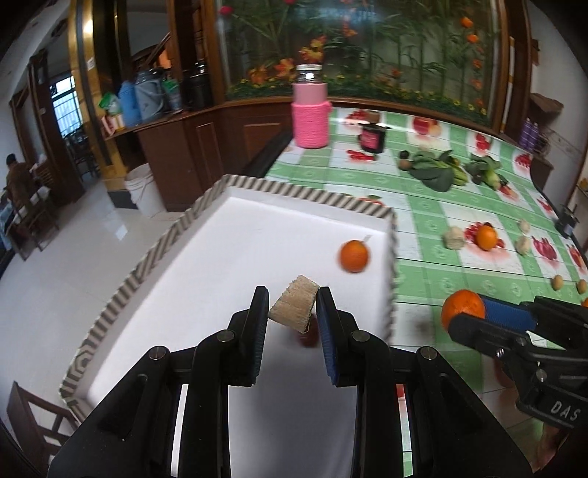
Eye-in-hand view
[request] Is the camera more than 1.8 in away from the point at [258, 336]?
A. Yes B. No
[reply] A
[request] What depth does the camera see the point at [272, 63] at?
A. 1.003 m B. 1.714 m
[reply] A
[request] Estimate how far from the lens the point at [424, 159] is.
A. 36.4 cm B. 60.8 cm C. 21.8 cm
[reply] A
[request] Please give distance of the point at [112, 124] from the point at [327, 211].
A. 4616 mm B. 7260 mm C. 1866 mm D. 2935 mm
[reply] C
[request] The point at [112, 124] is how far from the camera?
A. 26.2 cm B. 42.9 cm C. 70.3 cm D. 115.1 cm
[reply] D
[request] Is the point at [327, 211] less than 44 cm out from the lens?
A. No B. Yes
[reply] B
